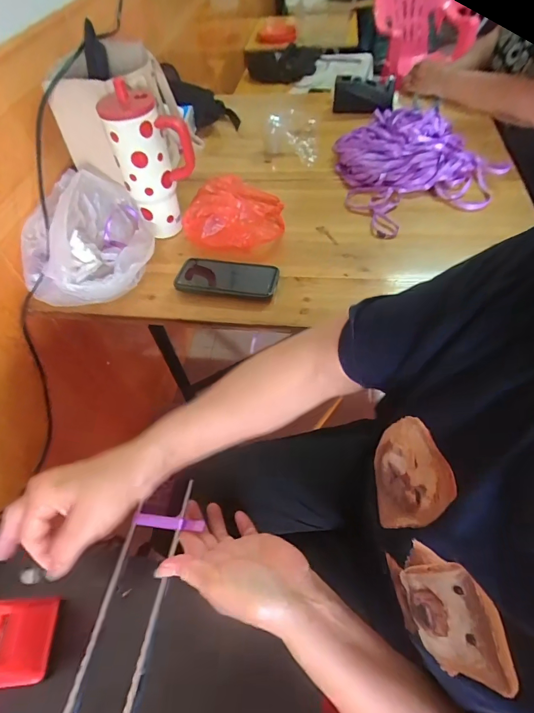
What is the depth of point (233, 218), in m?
0.665
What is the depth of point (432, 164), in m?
0.699
